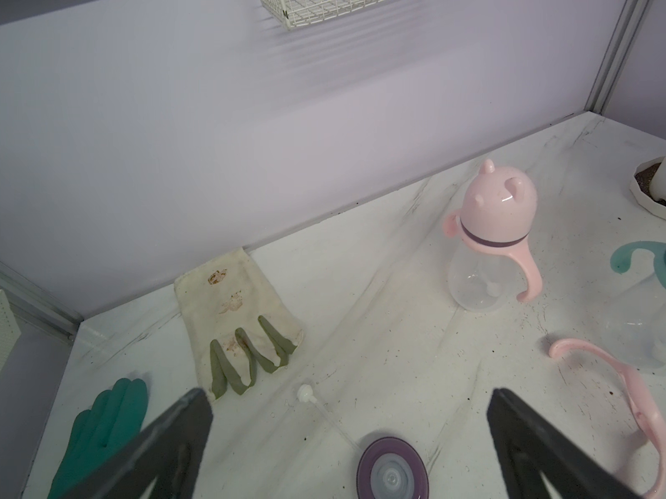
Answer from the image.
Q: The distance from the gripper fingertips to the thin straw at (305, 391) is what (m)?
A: My estimate: 0.268 metres.
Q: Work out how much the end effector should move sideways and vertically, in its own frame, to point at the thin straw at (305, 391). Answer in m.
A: Go 0.057 metres to the left and 0.207 metres down.
